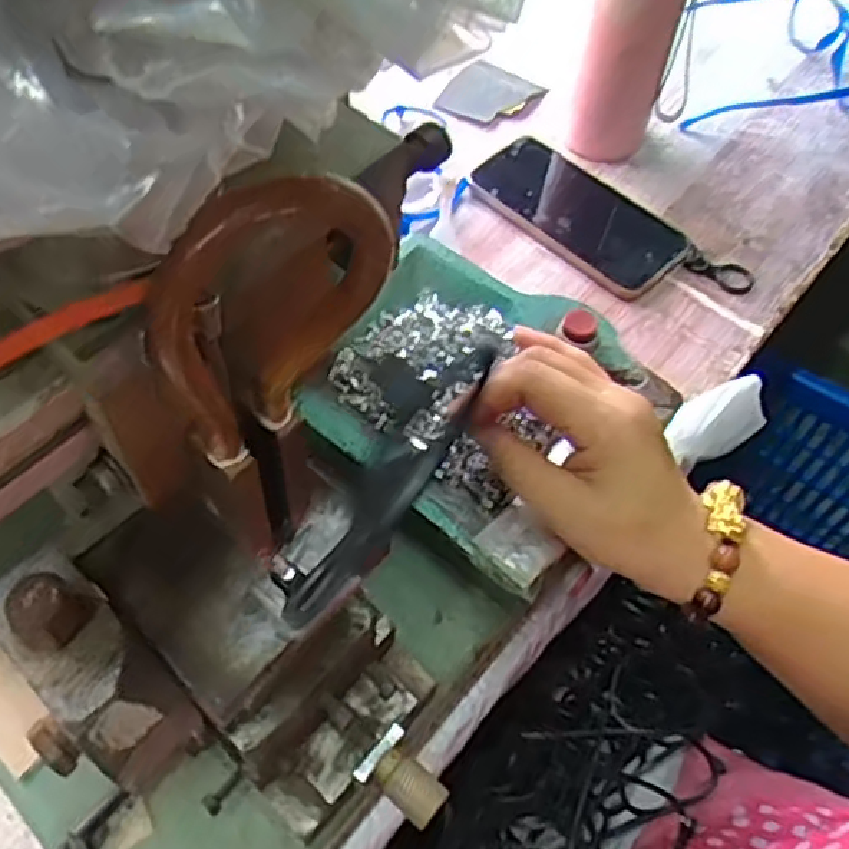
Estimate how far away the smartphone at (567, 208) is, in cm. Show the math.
Opposite edges: (488, 158), (667, 274)
True size across the view ≈ 15.9 cm
Apparent size = √((667 - 488)² + (274 - 158)²) = 213 px
Focal length ≈ 820 px
Depth = focal length × true size / apparent size = 820 × 15.9 / 213 = 61.2 cm
